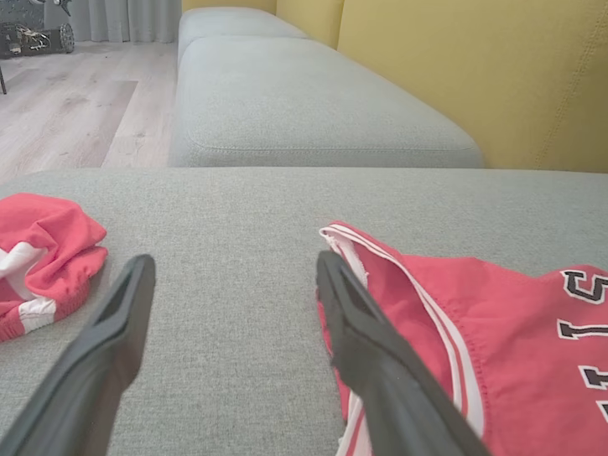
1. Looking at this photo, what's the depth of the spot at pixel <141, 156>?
around 1.391 m
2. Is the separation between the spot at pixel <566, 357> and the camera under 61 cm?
yes
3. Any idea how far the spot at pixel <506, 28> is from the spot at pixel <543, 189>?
around 0.433 m
